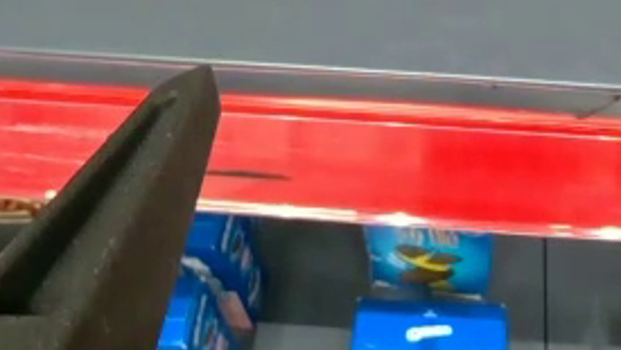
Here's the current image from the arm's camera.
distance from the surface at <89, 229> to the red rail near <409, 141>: 14 cm
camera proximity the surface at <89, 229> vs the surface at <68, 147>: the surface at <89, 229>
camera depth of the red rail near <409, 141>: 22 cm
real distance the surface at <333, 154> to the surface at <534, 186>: 6 cm
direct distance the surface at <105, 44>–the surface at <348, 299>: 44 cm
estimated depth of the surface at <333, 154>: 23 cm
